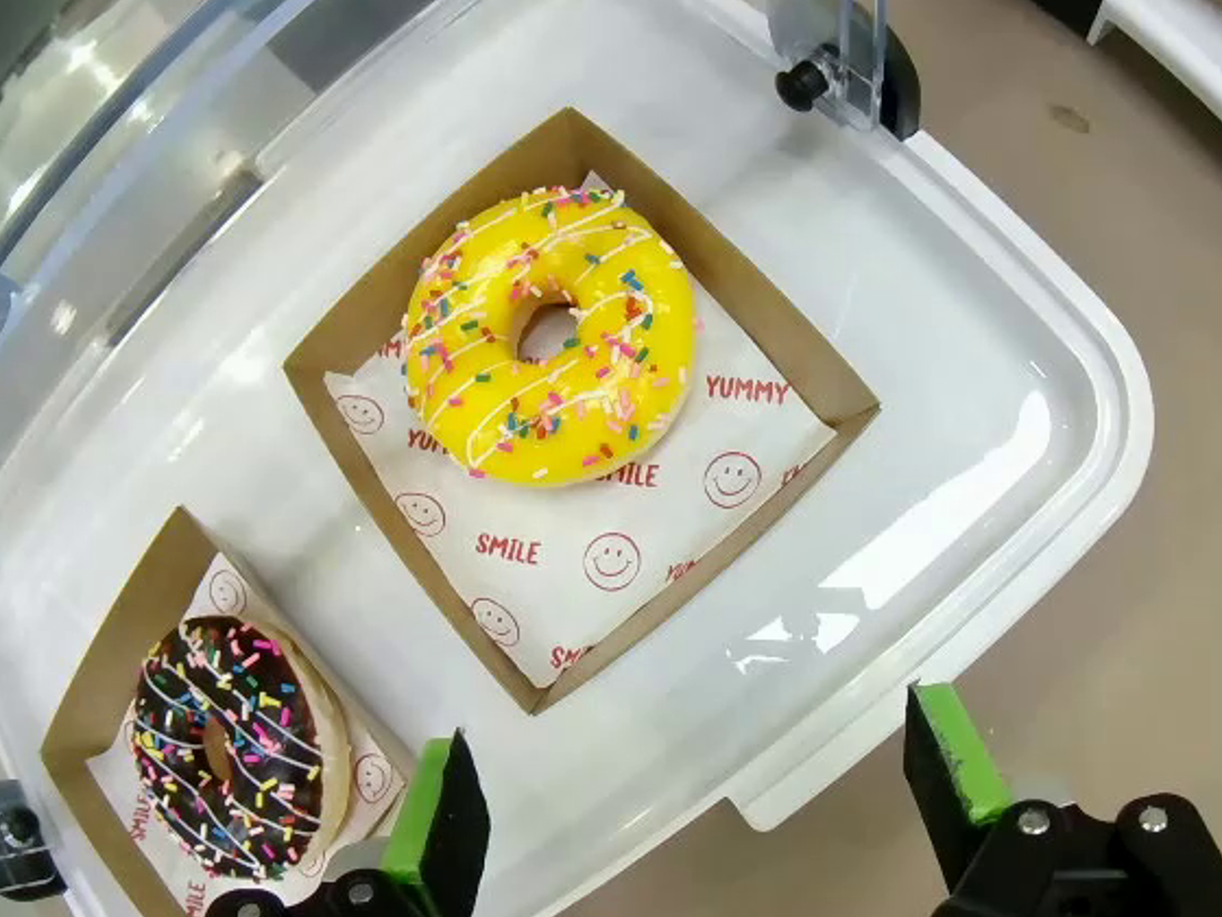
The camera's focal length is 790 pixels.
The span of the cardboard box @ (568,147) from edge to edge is 13 cm.
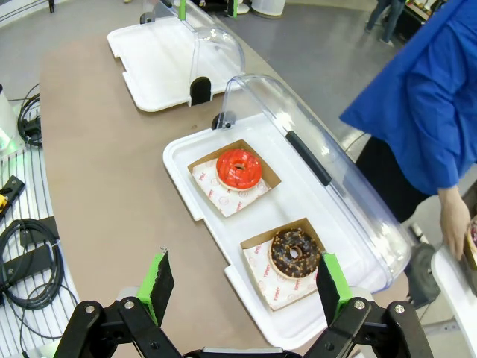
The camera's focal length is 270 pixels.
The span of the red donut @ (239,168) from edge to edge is 9 cm.
